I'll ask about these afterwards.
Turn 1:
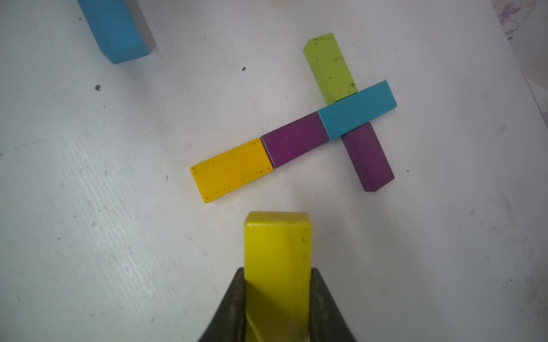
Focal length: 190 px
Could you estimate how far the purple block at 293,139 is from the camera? 17.4cm.
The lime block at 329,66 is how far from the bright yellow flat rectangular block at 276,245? 17.6cm.
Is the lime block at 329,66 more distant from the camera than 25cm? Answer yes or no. No.
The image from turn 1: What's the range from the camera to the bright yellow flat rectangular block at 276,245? 8.1cm.
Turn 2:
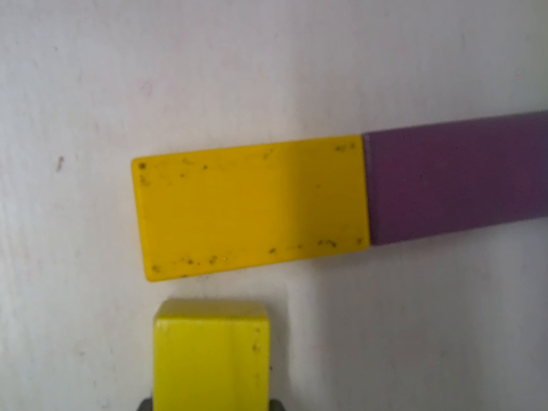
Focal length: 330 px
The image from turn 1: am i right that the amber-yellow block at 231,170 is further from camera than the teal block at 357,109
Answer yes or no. No.
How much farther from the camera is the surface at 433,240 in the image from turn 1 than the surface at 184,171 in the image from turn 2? 13.8cm.
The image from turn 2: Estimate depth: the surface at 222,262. 8.3cm.
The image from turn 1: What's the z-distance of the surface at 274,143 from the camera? 16.9cm.
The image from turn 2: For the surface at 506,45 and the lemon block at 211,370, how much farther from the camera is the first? 4.9cm.
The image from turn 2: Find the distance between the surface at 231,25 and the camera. 9.6cm.
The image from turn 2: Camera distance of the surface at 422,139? 10.2cm.
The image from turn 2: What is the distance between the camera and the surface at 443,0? 11.9cm.
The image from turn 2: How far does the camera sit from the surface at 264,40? 9.9cm.
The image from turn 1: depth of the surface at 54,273 13.1cm.
